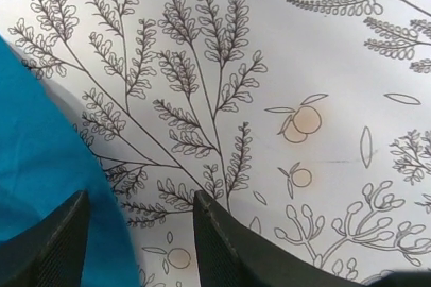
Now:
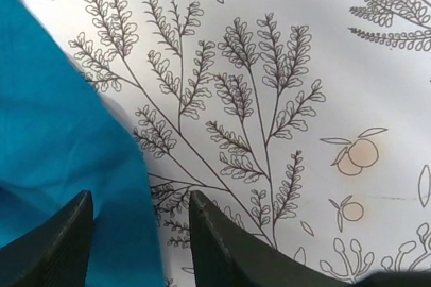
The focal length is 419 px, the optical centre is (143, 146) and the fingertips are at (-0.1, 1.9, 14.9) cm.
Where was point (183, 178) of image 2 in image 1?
[135, 158]
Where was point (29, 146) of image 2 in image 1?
out of view
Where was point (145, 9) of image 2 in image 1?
out of view
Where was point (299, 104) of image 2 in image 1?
[243, 76]
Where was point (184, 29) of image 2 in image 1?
[123, 8]
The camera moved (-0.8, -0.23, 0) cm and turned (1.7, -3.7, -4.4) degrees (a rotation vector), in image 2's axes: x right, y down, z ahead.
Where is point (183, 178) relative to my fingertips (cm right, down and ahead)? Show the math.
Same point in image 1: (135, 158)
Lens distortion: small
Corrected for the turn = (135, 158) rotated by (-1.7, 3.7, 4.4) degrees = (161, 171)
Shift in x = 161 - 183 = -22 px
Pixels from centre = 161 - 143 = 18 px
Depth = (focal length × move right - pixels from centre × move ahead) / shift = (419 × (-0.8) - 18 × 0) / (-22) = (-335.2 - 0) / (-22) = -335.2 / (-22) = 15.2 cm
Right of the camera = (x - centre x) × depth / focal length = (183 - 143) × 15.2 / 419 = 1.5 cm
Down from the camera = (y - centre y) × depth / focal length = (178 - 146) × 15.2 / 419 = 1.2 cm
Offset = (right, down, depth) - fingertips = (1.5, 1.2, 15.2) - (-0.1, 1.9, 14.9) = (1.6, -0.7, 0.3) cm
If I closed now, would that point be between the fingertips? maybe
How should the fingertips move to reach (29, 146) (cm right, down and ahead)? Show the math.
Same point in image 1: out of view, so can't triangulate
Depth ≈ 15.4 cm
Right of the camera = (x - centre x) × depth / focal length = (29 - 143) × 15.4 / 419 = -4.2 cm
Down from the camera = (y - centre y) × depth / focal length = (146 - 146) × 15.4 / 419 = 0.0 cm
Offset = (right, down, depth) - fingertips = (-4.2, 0.0, 15.4) - (-0.1, 1.9, 14.9) = (-4.1, -1.9, 0.5) cm
If I closed now, would that point be between the fingertips? no
